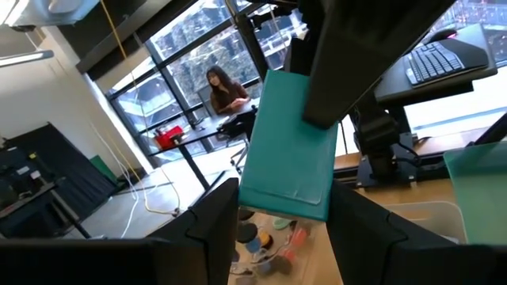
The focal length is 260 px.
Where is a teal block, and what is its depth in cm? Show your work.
Location: (287, 171)
Edges: (281, 214), (301, 75)
Apparent size = √((301 − 281)² + (214 − 75)²) = 140 px
Physical size ≈ 5.8 cm
Distance = focal length × physical size ÷ apparent size = 260 × 5.8 ÷ 140 = 10.8 cm
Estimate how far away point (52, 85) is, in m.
4.226
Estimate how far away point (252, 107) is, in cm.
224.3
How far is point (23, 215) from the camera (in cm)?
248.9
